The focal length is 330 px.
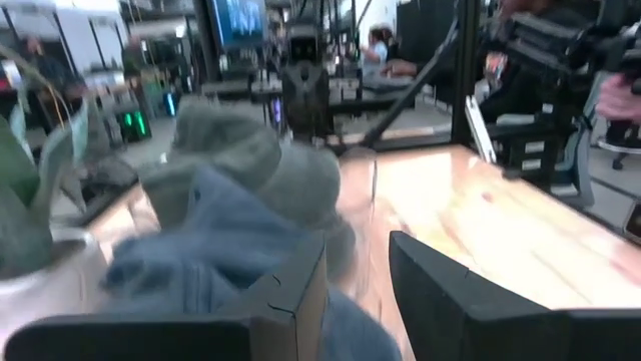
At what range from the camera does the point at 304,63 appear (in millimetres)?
512

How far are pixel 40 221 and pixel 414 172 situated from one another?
539mm

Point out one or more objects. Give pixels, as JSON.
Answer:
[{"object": "blue hat", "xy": [201, 252]}]

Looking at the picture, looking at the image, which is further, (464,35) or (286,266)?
(464,35)

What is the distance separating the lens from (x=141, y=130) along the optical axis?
4350mm

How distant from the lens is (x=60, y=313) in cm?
29.5

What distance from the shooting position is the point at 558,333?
3.7cm

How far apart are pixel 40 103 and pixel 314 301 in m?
4.538

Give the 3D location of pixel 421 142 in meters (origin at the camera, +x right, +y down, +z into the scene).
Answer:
(0.224, -0.093, 0.742)

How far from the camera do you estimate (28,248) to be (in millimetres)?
294

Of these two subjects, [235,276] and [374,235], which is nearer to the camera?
[235,276]

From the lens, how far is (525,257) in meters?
0.357

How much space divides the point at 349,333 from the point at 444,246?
224 millimetres

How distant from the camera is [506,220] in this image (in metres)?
0.431

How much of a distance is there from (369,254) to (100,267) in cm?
29.0

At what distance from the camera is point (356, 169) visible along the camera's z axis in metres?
0.649

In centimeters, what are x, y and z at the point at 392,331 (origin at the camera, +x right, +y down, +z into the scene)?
(6.0, 12.8, 28.1)

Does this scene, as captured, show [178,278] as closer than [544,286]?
Yes
